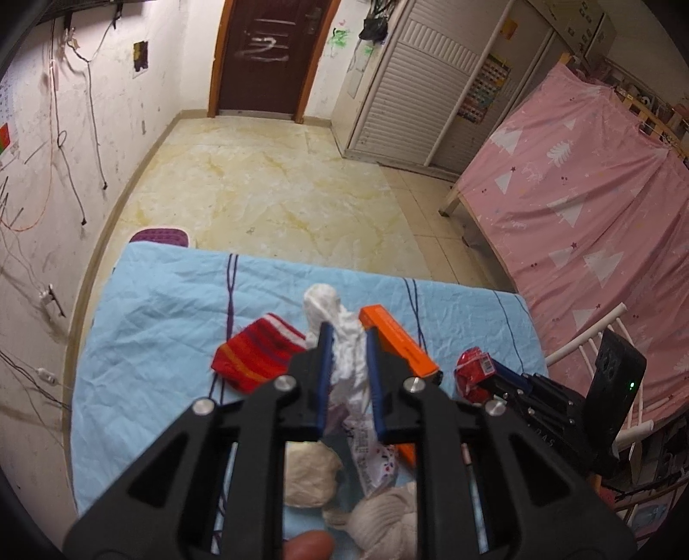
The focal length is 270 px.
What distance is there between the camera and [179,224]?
1.16m

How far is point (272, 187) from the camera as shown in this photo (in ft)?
5.03

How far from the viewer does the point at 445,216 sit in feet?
6.39

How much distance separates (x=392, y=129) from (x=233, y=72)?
1.48 m

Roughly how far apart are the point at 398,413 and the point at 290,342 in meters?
0.16

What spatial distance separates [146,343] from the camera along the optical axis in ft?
0.59

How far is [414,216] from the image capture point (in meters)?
1.80

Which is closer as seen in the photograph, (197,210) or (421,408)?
(421,408)

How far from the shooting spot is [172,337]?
19.4 cm

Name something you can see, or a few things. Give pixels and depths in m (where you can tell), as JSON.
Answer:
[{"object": "crumpled white tissue", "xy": [339, 331]}, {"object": "tiled floor", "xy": [275, 189], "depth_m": 1.530}, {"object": "red striped sock", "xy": [255, 352], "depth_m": 0.200}, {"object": "blue-sheeted table", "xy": [164, 302], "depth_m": 0.208}, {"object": "orange box", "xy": [399, 340], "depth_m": 0.223}, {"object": "pink-covered bed", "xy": [594, 206]}]

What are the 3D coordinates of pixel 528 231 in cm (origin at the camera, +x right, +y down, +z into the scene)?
(103.2, -22.9, 126.2)

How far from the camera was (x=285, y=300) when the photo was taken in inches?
10.15

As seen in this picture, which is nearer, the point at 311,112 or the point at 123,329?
the point at 123,329

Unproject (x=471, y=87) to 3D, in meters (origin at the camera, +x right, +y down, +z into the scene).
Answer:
(1.003, -1.505, 1.610)

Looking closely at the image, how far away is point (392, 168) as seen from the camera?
84.58 inches

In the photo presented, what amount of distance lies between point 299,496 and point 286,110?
2.65m

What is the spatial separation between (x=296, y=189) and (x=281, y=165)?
0.28 m

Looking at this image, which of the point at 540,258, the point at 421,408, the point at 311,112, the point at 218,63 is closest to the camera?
the point at 421,408
